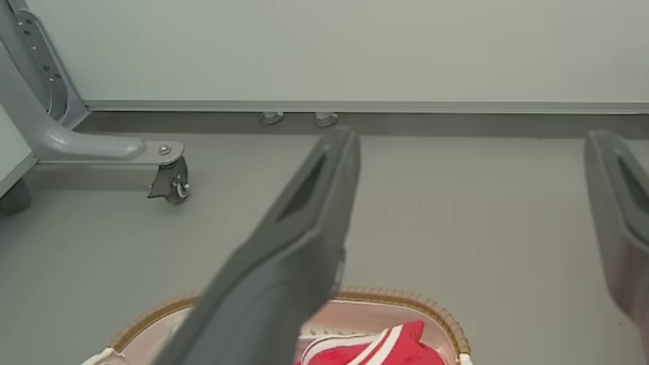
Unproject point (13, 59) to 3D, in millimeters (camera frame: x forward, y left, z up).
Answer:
(932, 453, 185)

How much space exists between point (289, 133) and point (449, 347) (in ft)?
1.99

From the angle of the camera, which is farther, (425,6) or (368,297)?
(425,6)

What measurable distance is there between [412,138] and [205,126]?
37.4 centimetres

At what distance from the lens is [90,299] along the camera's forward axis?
80.7 cm

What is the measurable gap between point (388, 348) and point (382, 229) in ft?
1.14

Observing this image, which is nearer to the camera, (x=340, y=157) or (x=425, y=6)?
(x=340, y=157)

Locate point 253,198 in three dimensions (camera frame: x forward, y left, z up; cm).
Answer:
(89.1, 10.1, -2.2)

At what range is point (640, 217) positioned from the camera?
0.08 meters

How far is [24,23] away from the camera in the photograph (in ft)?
3.12

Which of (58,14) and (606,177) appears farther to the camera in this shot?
(58,14)

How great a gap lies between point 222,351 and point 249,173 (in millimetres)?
873

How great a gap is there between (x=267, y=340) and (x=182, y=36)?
869mm

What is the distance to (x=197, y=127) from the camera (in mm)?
1063

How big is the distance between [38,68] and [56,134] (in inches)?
6.03

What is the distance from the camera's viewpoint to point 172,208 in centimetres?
91.3

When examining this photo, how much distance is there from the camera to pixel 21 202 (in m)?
0.98

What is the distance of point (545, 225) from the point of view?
71.2 cm

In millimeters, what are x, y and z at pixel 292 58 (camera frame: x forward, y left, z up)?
(857, 46, 186)

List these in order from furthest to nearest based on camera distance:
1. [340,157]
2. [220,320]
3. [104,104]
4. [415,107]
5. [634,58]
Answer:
[104,104]
[415,107]
[634,58]
[340,157]
[220,320]

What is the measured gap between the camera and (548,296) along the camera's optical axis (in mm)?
632

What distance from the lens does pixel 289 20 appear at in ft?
2.68

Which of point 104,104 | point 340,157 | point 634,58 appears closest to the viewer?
point 340,157
